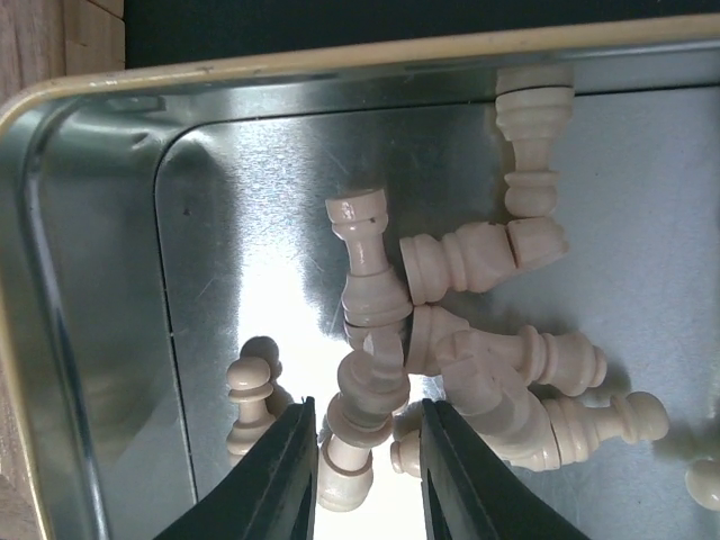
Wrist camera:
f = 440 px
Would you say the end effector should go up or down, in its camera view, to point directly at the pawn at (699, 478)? In the wrist camera frame, the gripper points at the pawn at (699, 478) by going down.
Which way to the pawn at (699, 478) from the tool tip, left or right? With the gripper as reference, the pawn at (699, 478) sits to the right.
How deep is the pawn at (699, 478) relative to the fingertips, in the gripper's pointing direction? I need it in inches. Moving straight along its axis, the tool tip reaches the level of the pawn at (699, 478) after 0.2 inches.
